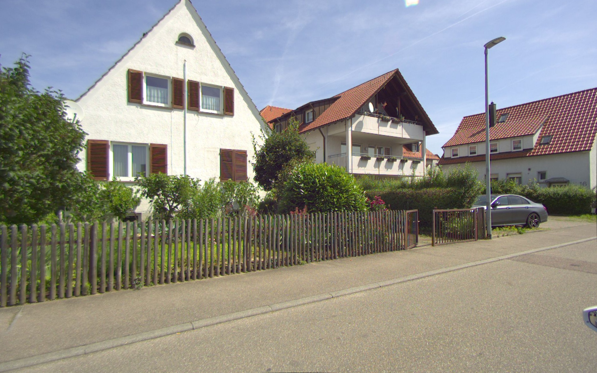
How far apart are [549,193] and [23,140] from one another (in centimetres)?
2686

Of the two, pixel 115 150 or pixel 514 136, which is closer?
pixel 115 150

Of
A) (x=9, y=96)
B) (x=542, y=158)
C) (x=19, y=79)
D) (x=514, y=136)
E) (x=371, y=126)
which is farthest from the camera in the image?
(x=514, y=136)

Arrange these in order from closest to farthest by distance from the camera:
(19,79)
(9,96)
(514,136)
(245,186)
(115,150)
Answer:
(9,96)
(19,79)
(115,150)
(245,186)
(514,136)

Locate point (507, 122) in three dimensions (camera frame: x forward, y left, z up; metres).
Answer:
(27.86, -18.78, 5.78)

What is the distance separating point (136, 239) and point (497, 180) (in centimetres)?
2617

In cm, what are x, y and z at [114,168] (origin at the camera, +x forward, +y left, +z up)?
(1158, 704, 75)

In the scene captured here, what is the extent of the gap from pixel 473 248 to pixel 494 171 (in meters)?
22.5

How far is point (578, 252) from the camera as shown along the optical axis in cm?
783

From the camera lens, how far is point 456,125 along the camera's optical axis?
108 ft

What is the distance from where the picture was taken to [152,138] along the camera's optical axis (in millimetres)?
12052

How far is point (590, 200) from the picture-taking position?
64.4 ft

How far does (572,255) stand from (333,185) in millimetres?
6062

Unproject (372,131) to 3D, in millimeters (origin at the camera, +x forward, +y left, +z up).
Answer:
(21216, -5012, 3840)

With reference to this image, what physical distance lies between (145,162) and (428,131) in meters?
21.0

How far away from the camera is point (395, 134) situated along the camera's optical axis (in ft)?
73.8

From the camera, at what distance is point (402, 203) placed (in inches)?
520

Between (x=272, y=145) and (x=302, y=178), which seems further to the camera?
(x=272, y=145)

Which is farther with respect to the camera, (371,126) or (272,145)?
(371,126)

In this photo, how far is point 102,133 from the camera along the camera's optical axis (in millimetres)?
11150

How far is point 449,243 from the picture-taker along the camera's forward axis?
8.71m

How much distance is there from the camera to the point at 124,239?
4.65 m

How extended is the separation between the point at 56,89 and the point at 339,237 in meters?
6.04
